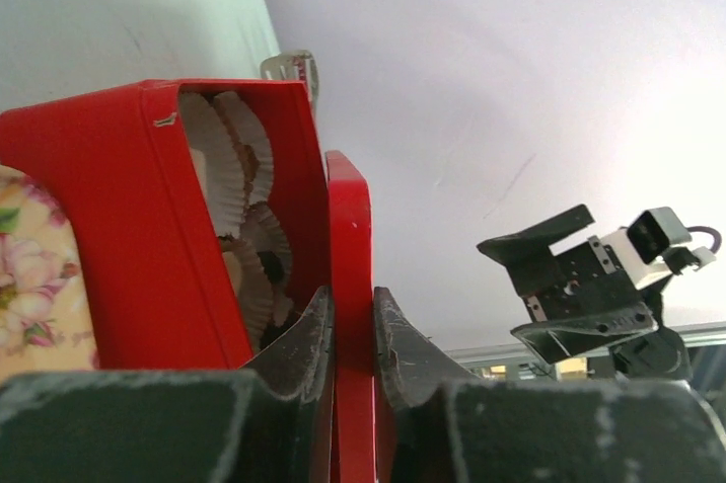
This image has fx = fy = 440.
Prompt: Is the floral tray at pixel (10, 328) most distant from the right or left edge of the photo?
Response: Right.

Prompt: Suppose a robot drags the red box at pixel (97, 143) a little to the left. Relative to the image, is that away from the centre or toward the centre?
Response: Away from the centre.

